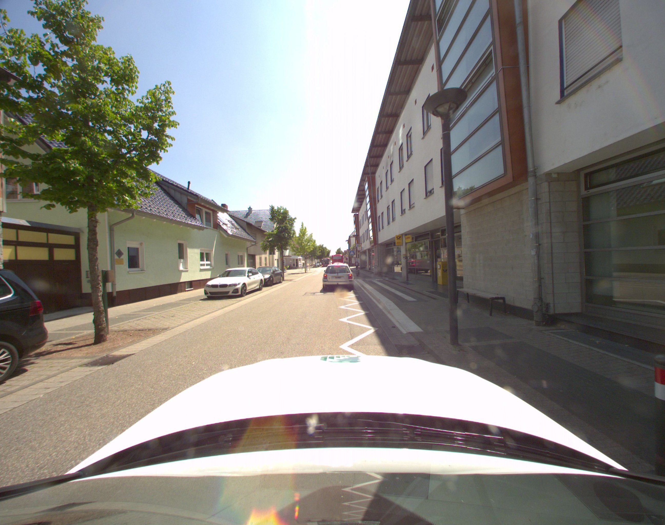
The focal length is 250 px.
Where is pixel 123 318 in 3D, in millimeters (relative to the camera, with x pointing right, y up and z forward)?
(-6797, -1817, 7917)

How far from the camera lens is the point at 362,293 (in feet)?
40.0

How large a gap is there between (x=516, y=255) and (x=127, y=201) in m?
10.0

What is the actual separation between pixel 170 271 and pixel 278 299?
767cm

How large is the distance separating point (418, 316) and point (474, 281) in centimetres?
261

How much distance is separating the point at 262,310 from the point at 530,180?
7.95 meters

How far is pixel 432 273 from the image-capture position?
48.7 ft

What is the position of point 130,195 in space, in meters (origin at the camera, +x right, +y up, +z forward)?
(-5.69, 1.78, 6.84)

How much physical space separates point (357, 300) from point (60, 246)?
452 inches

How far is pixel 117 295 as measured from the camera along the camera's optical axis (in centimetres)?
1061

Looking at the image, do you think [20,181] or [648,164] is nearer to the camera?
[20,181]

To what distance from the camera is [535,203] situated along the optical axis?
17.0 feet

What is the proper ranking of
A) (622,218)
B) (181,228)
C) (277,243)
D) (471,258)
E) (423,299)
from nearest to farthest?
1. (622,218)
2. (471,258)
3. (423,299)
4. (181,228)
5. (277,243)

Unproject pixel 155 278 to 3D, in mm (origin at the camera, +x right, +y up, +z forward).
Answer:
(-9394, -895, 12837)

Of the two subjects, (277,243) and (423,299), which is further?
(277,243)

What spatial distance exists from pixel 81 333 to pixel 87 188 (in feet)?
11.8

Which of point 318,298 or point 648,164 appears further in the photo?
point 318,298

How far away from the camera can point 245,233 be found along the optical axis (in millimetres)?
25734

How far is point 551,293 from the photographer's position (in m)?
5.01

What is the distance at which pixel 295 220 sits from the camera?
23.9m

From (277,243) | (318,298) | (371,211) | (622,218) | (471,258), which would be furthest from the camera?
(371,211)

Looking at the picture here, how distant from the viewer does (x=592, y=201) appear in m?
4.97

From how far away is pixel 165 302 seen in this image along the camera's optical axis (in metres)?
11.1
